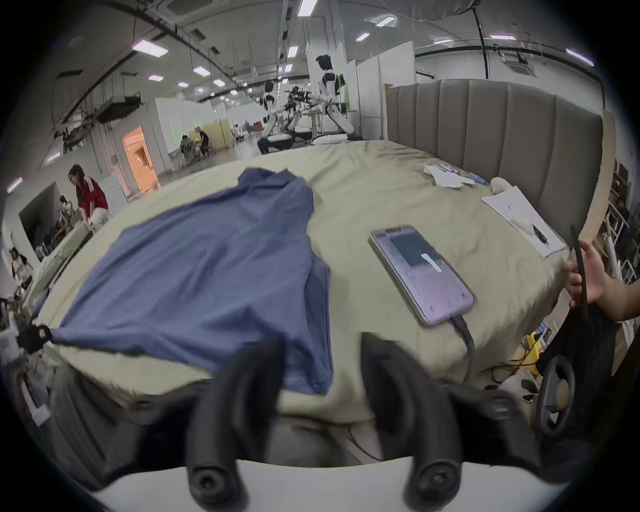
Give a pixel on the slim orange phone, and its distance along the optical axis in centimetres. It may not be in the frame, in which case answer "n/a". n/a
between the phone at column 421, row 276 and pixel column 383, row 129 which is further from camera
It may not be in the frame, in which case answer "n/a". pixel column 383, row 129
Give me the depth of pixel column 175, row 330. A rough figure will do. 15 cm
